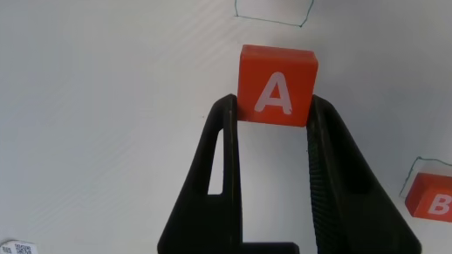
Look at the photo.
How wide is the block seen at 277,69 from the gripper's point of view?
Around 30 mm
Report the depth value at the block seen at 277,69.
Around 110 mm
